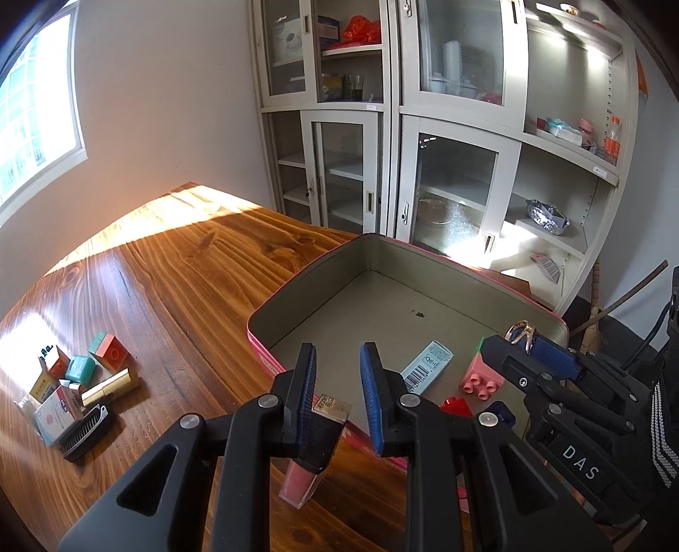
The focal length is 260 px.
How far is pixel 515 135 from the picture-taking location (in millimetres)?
546

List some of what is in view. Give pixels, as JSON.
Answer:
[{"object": "dark-capped pink lip-gloss tube", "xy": [316, 446]}]

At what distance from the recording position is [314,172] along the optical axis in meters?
1.243

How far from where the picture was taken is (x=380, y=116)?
0.836 meters

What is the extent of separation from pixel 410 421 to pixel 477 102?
34.85 inches

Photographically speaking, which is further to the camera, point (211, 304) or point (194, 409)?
point (211, 304)

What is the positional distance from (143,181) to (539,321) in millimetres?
1418

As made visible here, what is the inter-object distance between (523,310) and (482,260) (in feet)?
2.603

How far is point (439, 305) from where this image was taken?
10.75 inches

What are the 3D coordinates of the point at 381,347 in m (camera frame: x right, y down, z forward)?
(0.043, 0.060, 0.238)

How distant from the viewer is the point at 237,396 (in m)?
0.204

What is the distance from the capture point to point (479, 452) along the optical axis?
0.176ft

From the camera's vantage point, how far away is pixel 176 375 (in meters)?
0.216

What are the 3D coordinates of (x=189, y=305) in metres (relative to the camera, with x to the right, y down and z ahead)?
(-0.182, 0.027, 0.290)

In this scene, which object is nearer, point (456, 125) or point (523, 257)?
point (456, 125)

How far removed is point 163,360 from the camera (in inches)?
9.00

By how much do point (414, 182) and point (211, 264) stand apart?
32.50 inches

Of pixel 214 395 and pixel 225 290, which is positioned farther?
pixel 225 290
